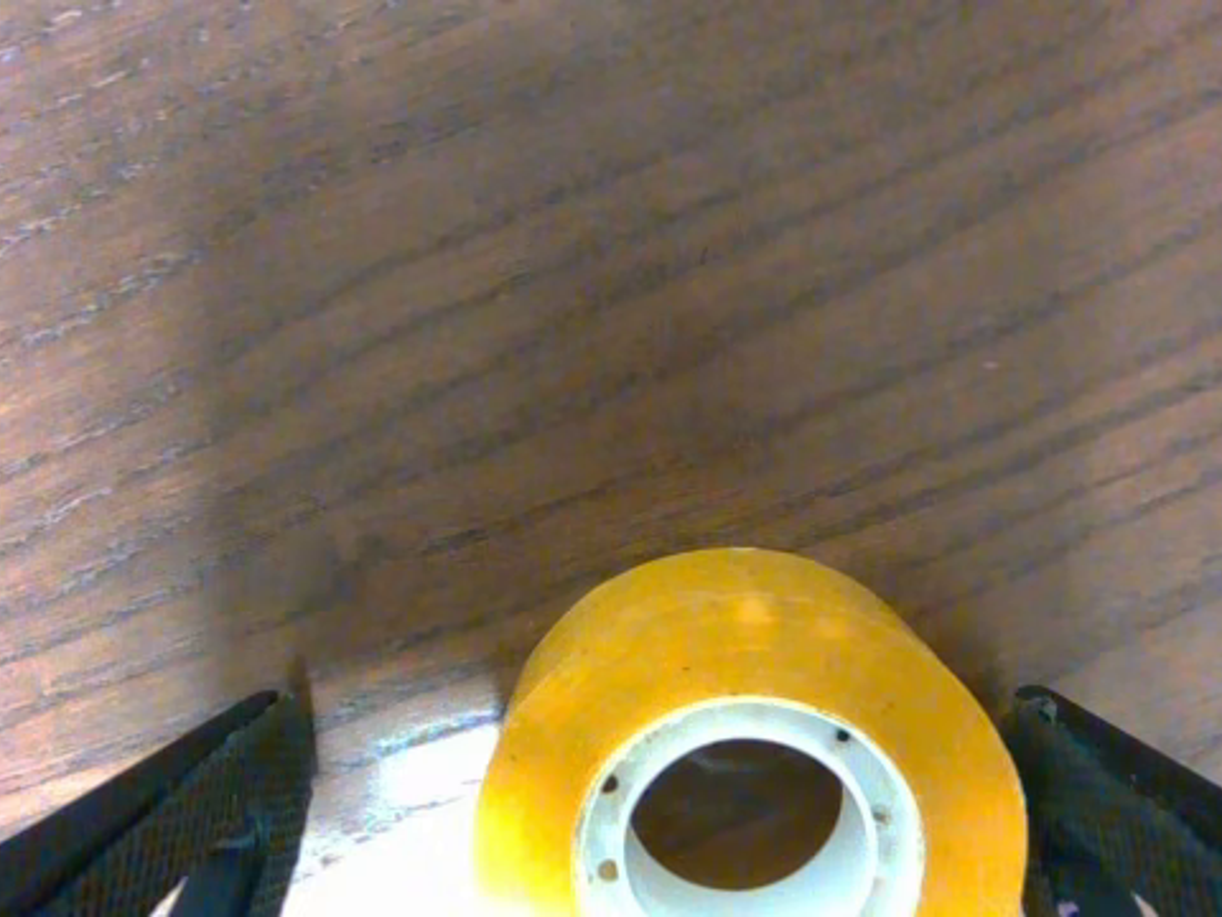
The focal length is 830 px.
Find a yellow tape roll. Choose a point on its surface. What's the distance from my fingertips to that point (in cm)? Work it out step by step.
Where the fingertips would meet: pixel (642, 758), depth ~ 9.5 cm
Yellow tape roll: pixel (734, 645), depth ~ 7.7 cm
Ahead = object depth - fingertip depth = 7.7 - 9.5 = -1.8 cm
Right of the fingertips ~ 0.9 cm
Down from the fingertips ~ -1.7 cm
Total distance = sqrt(ahead**2 + right**2 + down**2) = sqrt((-1.8)**2 + 0.9**2 + (-1.7)**2) = 2.6 cm
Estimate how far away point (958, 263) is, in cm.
9.1
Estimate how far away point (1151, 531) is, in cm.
9.5
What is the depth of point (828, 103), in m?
0.088
